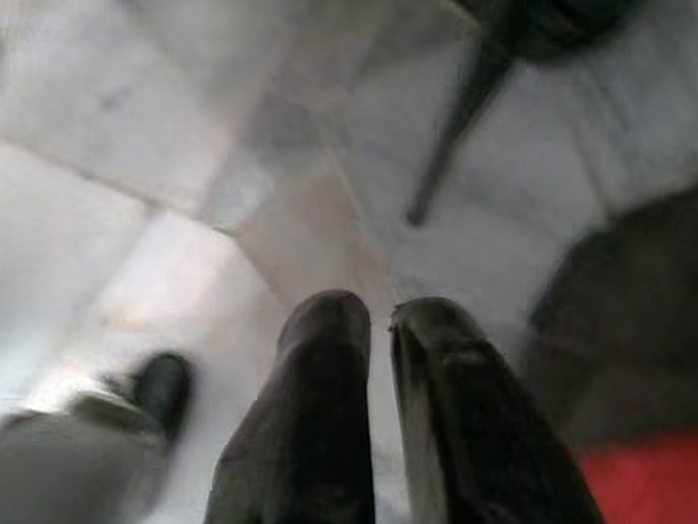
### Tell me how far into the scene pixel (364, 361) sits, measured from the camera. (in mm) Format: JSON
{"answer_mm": 80}

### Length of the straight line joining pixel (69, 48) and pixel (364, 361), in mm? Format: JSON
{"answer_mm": 677}

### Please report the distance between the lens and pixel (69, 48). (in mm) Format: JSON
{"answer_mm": 627}

